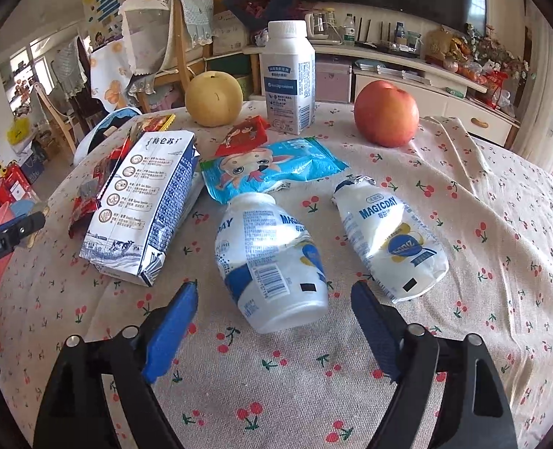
more remote of the crushed white bottle at x=391, y=241 and the larger white bottle at x=271, y=263:
crushed white bottle
range the milk carton at x=142, y=206 to the larger white bottle at x=271, y=263 (cm):
9.9
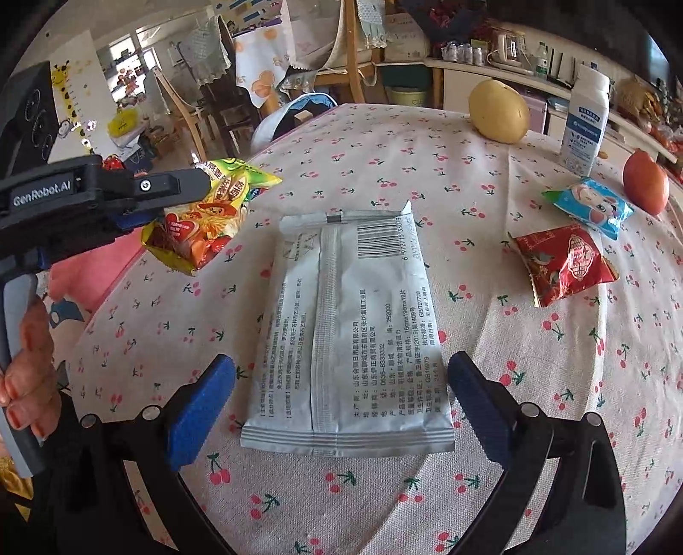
more remote of the yellow fruit at x=499, y=110 and the red wrapper at x=564, y=265:
yellow fruit
range the flat grey packet at x=349, y=332 to the yellow fruit at x=499, y=110 (cm):
28.6
